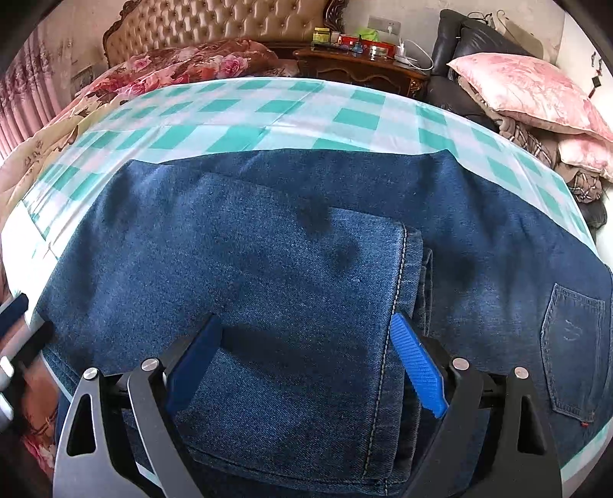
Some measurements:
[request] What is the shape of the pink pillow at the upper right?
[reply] The pillow is roughly rectangular and puffy.
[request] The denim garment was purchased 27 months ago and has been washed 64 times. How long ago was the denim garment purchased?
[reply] 27 months ago.
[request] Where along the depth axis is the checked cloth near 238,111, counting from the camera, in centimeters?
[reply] 29.4 cm
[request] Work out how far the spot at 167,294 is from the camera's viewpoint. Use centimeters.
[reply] 12.8 cm
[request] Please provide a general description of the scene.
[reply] The photo shows a bedroom in which a folded blue denim garment lies on a bed, with black and blue gripper fingers reaching in from the lower edge. Behind it are a tufted headboard, floral fabric and a wooden stand holding small items. Pink pillows and a dark padded seat are on the right.
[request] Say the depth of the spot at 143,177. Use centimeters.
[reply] 18.0 cm
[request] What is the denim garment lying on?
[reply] The denim garment is lying on the checked cloth that covers the bed.
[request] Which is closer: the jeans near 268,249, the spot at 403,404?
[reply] the spot at 403,404
